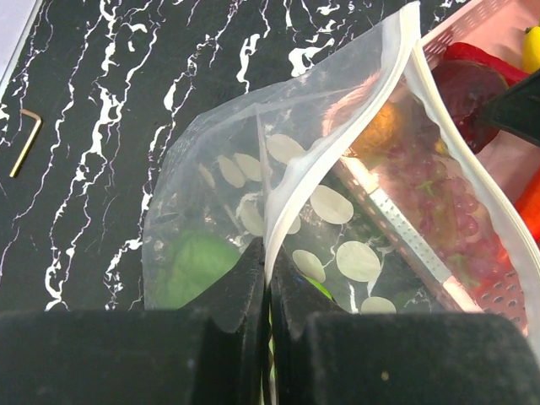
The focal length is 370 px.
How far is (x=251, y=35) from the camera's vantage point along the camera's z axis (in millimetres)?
355

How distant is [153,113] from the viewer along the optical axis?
1.119 ft

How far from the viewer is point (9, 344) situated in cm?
3.1

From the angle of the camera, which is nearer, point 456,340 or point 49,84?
point 456,340

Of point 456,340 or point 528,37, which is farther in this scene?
point 528,37

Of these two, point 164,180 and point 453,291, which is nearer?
point 453,291

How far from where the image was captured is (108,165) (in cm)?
33.3

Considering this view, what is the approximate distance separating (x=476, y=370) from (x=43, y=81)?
0.407 meters

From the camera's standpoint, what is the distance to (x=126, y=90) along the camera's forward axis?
343 millimetres

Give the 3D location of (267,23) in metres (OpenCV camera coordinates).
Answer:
(-0.003, -0.176, 0.357)

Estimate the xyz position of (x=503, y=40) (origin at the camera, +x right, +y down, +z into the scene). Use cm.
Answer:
(23.5, -16.4, 36.3)

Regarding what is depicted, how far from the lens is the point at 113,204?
1.078ft

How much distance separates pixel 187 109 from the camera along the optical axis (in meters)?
0.343

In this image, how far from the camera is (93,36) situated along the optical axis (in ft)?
1.144

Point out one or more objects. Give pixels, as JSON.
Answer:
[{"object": "zipper", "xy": [348, 135]}, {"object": "zip-top bag", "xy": [208, 186]}]

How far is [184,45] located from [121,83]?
70 millimetres

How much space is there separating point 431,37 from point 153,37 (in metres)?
0.249

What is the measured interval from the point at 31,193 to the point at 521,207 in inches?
17.05
